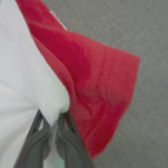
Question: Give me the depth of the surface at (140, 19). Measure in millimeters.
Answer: 190 mm

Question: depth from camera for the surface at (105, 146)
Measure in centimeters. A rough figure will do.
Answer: 15 cm

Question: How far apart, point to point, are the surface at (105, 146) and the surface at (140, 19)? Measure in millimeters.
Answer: 131 mm

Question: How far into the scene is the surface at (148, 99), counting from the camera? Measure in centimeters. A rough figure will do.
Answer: 18 cm

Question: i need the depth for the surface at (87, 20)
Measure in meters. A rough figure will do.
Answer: 0.17 m

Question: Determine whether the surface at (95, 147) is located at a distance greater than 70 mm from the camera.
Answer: yep

